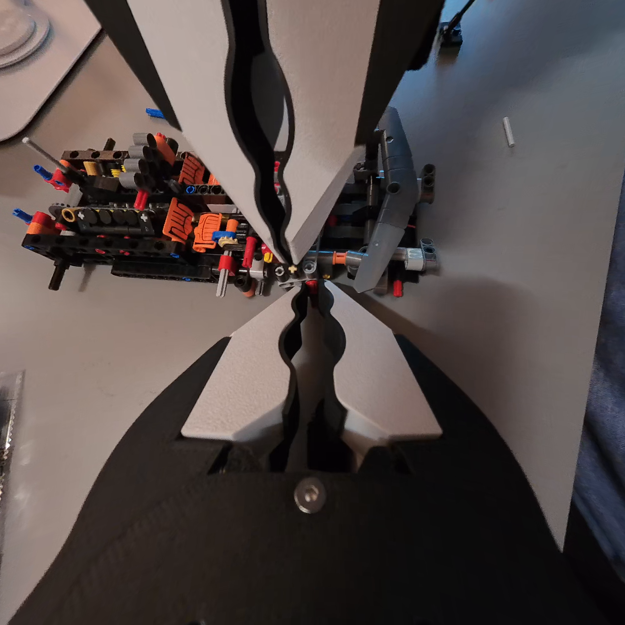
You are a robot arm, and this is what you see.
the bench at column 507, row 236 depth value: 16.4 centimetres.
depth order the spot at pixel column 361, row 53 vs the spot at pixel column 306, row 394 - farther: The spot at pixel column 306, row 394.
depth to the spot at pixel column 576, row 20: 20.8 centimetres.
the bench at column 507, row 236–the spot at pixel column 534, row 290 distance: 3.7 centimetres.
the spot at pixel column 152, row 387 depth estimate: 15.6 centimetres.
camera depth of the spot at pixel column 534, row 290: 15.3 centimetres.
